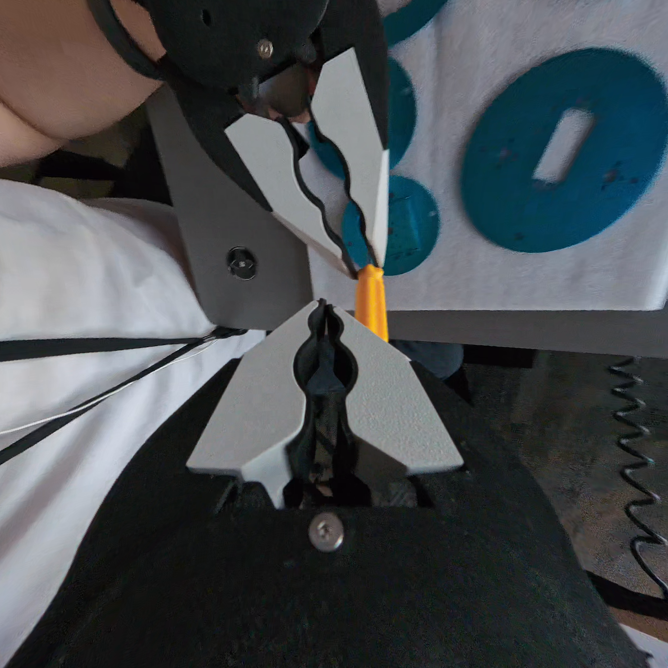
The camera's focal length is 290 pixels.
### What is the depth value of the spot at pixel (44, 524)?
199 mm or so.

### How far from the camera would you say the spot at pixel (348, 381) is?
Depth: 104 mm.

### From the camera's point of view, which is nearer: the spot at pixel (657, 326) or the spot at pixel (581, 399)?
That's the spot at pixel (657, 326).

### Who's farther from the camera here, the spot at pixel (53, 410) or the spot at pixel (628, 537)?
The spot at pixel (628, 537), it's more distant.

